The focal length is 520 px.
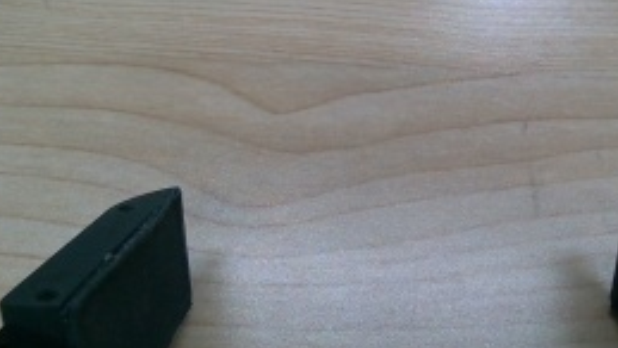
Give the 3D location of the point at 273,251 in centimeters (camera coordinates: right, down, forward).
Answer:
(-0.7, 1.6, 10.7)

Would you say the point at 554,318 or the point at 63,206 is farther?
the point at 63,206

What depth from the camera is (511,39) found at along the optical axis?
0.131m

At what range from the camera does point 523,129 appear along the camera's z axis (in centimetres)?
11.7

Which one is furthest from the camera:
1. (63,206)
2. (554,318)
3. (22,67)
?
(22,67)

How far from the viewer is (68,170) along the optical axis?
0.396ft

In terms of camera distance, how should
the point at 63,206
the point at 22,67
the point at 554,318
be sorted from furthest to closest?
the point at 22,67
the point at 63,206
the point at 554,318

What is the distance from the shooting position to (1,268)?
0.110 m

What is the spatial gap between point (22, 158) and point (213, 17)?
0.058 m

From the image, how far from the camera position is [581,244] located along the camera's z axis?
103mm

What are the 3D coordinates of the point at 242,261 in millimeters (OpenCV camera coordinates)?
(-13, 18, 107)

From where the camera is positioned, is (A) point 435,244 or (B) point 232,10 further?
(B) point 232,10

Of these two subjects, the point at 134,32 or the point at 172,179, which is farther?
the point at 134,32

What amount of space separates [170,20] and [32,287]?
95 mm

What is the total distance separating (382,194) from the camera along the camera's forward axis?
112mm

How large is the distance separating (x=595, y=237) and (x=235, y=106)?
8.6cm

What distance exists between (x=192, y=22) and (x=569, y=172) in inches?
3.99

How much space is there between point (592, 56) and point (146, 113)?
0.111 m

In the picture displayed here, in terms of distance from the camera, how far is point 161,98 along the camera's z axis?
129 millimetres

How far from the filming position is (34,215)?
11.6cm

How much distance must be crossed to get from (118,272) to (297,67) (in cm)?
7.6

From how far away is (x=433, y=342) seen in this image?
0.314 feet

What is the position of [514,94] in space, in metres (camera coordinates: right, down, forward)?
(0.050, -0.019, 0.122)
